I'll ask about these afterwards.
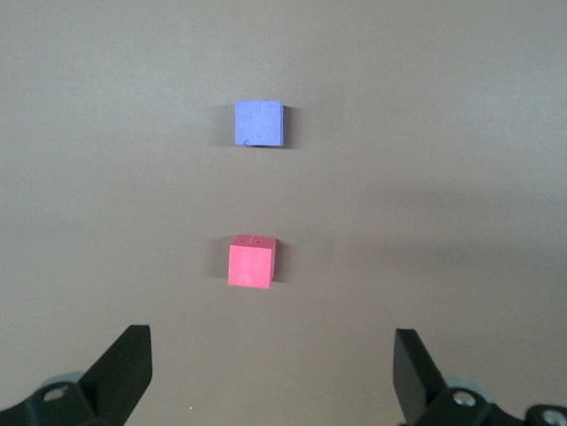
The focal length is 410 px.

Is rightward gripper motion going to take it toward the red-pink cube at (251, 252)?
nope
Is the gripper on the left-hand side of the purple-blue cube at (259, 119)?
nope
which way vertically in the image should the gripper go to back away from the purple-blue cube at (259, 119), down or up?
down
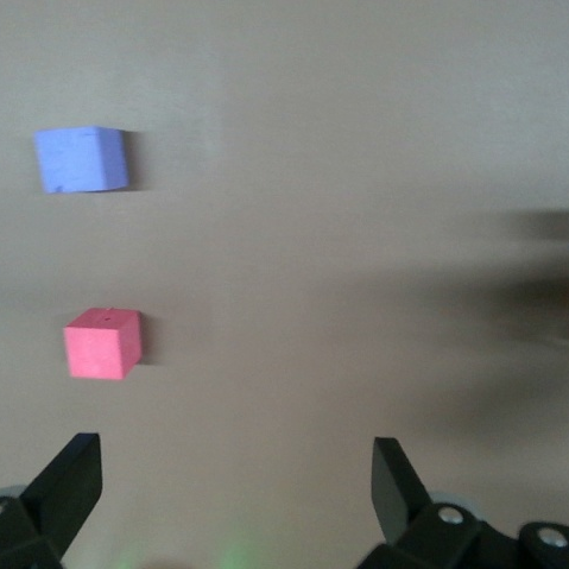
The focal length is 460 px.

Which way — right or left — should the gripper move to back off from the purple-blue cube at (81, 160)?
right
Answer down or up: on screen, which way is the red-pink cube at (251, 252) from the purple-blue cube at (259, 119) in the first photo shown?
down
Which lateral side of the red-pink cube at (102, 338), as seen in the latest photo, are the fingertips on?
right
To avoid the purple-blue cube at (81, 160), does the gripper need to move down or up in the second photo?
down
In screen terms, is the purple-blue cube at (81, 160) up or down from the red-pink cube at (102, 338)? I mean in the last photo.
up
